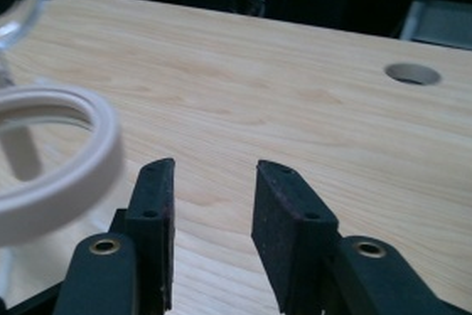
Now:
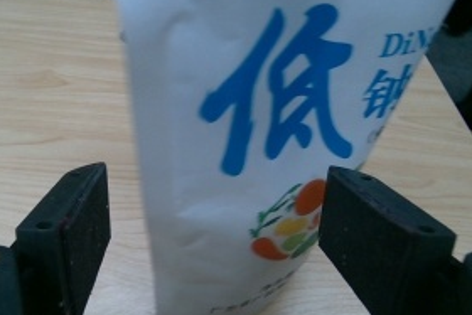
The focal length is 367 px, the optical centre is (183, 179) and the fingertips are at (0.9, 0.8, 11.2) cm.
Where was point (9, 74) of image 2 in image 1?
[288, 87]
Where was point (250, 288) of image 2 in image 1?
out of view
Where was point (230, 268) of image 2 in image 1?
out of view
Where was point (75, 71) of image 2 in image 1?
[347, 94]
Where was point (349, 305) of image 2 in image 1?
out of view
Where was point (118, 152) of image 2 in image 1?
[402, 167]
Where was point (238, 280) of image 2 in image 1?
out of view
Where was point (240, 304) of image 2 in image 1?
out of view
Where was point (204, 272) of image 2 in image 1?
out of view
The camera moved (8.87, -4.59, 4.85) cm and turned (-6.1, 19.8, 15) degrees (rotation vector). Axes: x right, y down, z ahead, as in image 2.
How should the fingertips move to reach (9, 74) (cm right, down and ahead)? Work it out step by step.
Match in image 1: (288, 87)
Lens distortion: small
With the camera's turn undone = (288, 87) rotated by (6.1, -19.8, -15) degrees = (128, 39)
Shift in x = 128 − 9 = 119 px
Pixels from centre = 128 − 183 = -55 px
Depth = (focal length × move right − pixels from centre × move ahead) ÷ shift = (367 × 8.87 − (-55) × 4.85) ÷ 119 = (3255.29 − (-266.75)) ÷ 119 = 3522.04 ÷ 119 = 29.6 cm
Right of the camera ≈ -14.2 cm
Down from the camera ≈ -8.6 cm
From the fingertips = (right, down, depth) − fingertips = (-14.2, -8.6, 29.6) − (0.9, 0.8, 11.2) = (-15.1, -9.4, 18.4) cm
Between the fingers? no
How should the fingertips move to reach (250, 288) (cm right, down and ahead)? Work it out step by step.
Match in image 1: out of view, so can't triangulate
Estimated depth ≈ 13.9 cm
Right of the camera = (x − centre x) × depth ÷ focal length = (250 − 183) × 13.9 ÷ 367 = 2.5 cm
Down from the camera = (y − centre y) × depth ÷ focal length = (288 − 179) × 13.9 ÷ 367 = 4.1 cm
From the fingertips = (right, down, depth) − fingertips = (2.5, 4.1, 13.9) − (0.9, 0.8, 11.2) = (1.6, 3.3, 2.7) cm
Between the fingers? no
